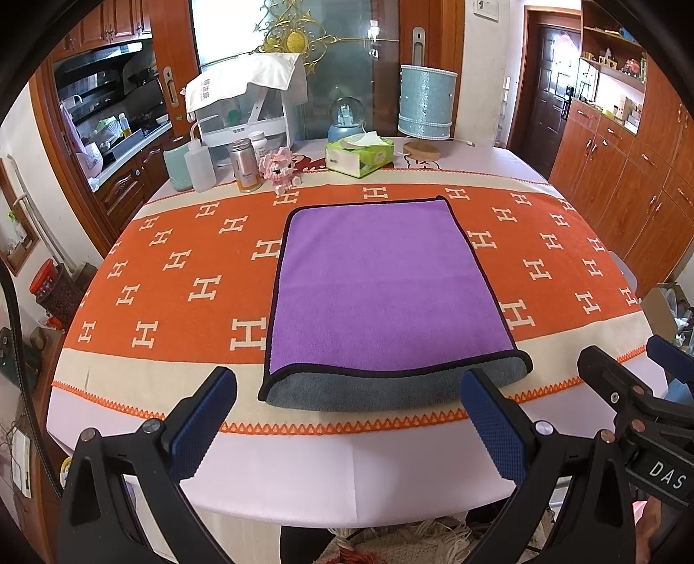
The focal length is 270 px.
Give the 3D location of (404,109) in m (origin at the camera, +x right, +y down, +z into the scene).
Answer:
(0.141, -0.440, 0.517)

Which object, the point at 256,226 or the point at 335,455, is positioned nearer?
the point at 335,455

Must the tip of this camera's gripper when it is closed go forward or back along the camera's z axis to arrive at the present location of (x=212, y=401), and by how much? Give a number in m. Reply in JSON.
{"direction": "back", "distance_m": 0.044}

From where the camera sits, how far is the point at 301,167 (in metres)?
0.587

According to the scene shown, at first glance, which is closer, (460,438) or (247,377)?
(460,438)

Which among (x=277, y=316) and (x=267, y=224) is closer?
(x=277, y=316)

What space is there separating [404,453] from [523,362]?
0.161 metres

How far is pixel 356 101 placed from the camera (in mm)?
552

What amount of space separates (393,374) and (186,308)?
29.0 centimetres

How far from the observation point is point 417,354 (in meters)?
0.279

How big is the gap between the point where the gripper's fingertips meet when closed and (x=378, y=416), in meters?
0.145

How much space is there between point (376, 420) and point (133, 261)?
518mm

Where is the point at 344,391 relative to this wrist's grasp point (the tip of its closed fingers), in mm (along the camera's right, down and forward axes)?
(0, 57, 110)

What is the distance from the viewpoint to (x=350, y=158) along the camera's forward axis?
504 mm

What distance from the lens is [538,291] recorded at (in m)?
0.329

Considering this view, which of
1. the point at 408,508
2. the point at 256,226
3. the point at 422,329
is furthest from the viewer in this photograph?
the point at 256,226

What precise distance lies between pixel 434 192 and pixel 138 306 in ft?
1.916

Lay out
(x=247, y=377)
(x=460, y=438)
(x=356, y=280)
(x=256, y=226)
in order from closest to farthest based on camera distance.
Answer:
(x=460, y=438), (x=247, y=377), (x=356, y=280), (x=256, y=226)

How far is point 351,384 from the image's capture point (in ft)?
0.803

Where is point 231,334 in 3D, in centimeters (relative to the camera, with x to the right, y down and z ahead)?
(-13.9, 5.0, 30.5)

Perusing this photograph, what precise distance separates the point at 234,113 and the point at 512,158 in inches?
33.52

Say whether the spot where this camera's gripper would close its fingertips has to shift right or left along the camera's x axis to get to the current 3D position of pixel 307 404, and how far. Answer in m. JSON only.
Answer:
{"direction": "left", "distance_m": 0.036}

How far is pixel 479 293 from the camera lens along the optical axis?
0.328m

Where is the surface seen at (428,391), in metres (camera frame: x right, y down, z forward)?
(0.083, 0.096, 0.244)

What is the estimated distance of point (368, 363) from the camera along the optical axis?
27.5 cm

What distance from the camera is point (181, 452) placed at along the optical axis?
0.060 m

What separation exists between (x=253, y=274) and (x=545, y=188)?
757mm
